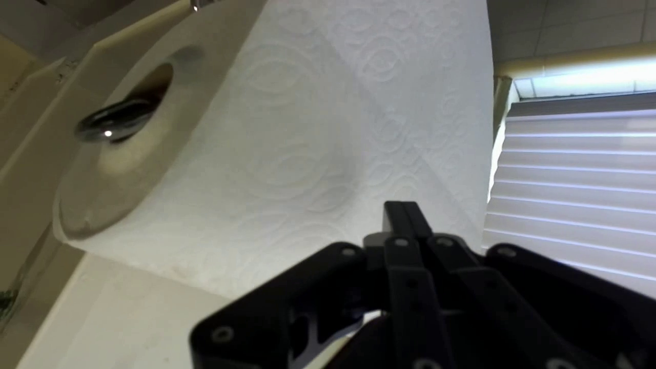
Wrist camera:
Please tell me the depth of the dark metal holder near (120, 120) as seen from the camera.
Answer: The dark metal holder near (120, 120) is at a depth of 152 mm.
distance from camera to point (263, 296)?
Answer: Seen from the camera, point (263, 296) lies at a depth of 98 mm.
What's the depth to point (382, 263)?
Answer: Looking through the camera, point (382, 263) is about 122 mm away.
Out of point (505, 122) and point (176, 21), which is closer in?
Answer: The nearer to the camera, of point (505, 122) and point (176, 21), is point (176, 21).
